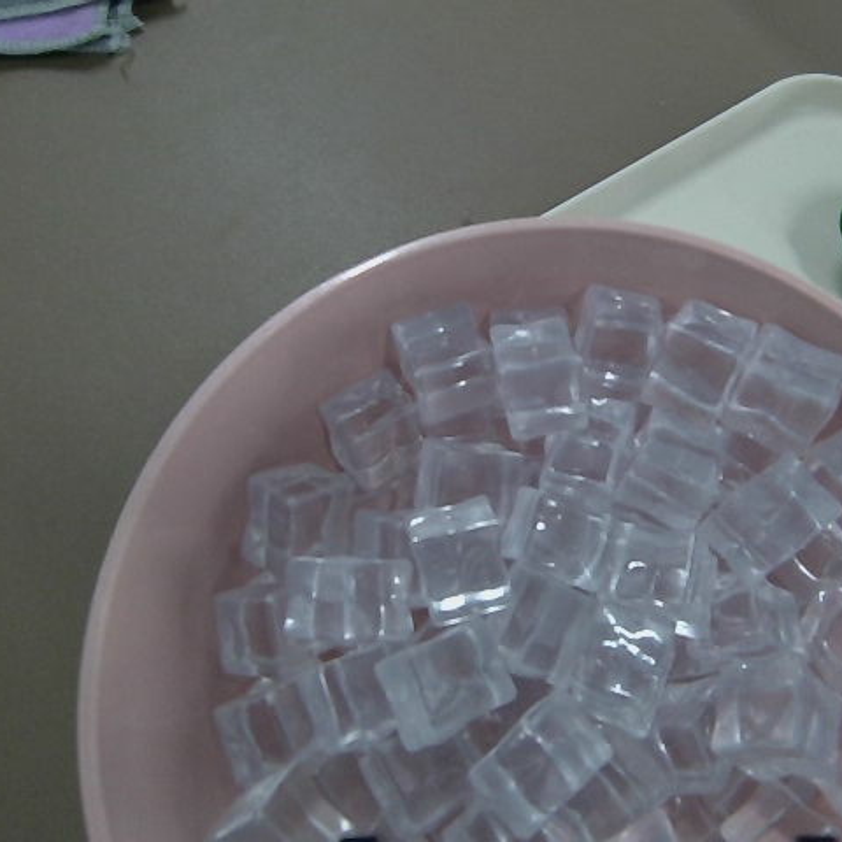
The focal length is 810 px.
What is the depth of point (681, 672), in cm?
20.1
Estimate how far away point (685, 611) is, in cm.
20.3
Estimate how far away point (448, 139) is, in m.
0.325
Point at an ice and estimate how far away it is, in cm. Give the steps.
Position in the image: (448, 679)
Endpoints: (391, 708), (501, 661)
Span in pixels = √((501 - 391)² + (708 - 661)²) = 120 px
Actual span ≈ 2.9 cm
Distance = focal length × actual span / span in pixels = 810 × 2.9 / 120 = 19.6 cm
